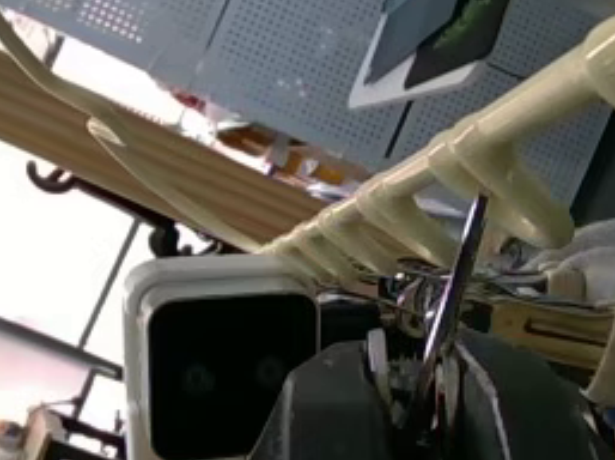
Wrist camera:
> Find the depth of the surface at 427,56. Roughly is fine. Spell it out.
one hundred seventeen centimetres
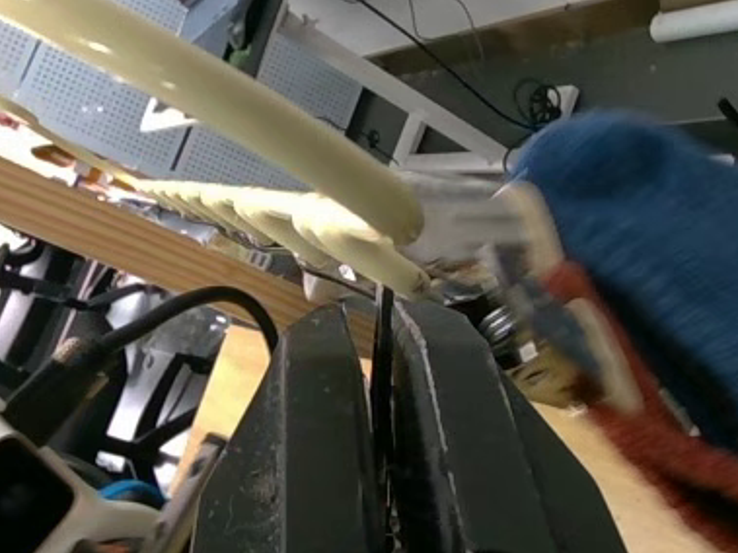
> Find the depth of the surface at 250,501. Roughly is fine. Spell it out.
six centimetres
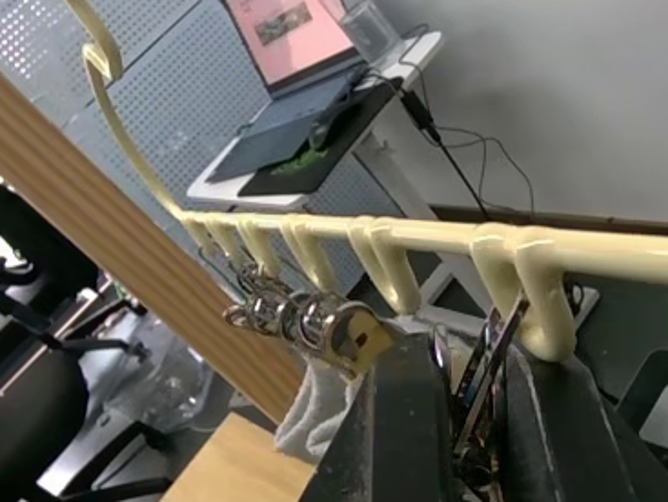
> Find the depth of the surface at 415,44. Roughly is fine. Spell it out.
one hundred sixteen centimetres
